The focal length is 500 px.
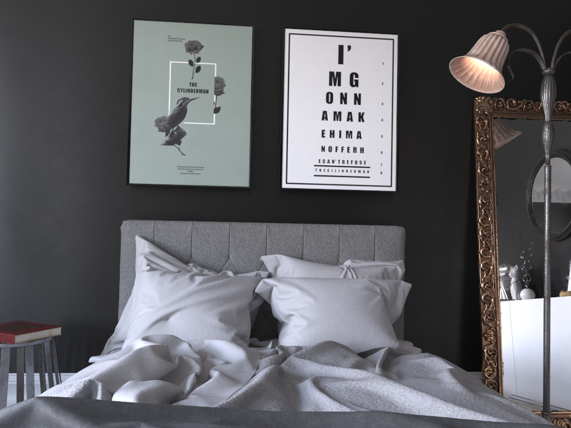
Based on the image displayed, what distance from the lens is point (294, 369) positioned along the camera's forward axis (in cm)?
191

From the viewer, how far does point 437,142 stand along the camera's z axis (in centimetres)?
338

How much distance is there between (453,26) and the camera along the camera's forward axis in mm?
3431

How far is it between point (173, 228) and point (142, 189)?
1.21 ft

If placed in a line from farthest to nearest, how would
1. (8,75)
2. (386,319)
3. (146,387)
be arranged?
(8,75) → (386,319) → (146,387)

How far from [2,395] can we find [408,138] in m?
2.77

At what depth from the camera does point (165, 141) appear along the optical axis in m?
3.18

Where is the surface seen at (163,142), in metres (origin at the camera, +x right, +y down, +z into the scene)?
(-0.78, -0.45, 3.18)

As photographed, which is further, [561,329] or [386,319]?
[561,329]

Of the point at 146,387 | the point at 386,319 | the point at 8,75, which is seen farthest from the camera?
the point at 8,75

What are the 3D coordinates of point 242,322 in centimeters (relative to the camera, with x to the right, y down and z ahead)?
(-22, 57, 260)

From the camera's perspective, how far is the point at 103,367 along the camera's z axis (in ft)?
5.79

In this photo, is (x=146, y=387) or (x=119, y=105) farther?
(x=119, y=105)

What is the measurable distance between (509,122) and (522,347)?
150cm

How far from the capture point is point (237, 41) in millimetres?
3248

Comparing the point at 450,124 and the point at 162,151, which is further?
the point at 450,124

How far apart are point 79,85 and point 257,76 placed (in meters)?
1.14

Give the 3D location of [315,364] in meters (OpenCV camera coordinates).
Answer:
(0.11, 0.58, 1.90)

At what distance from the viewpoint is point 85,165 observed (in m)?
3.18

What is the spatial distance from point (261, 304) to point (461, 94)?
77.6 inches

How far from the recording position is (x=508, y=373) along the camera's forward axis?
3.16 metres

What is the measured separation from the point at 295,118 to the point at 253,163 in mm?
403

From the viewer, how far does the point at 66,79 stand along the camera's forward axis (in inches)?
126
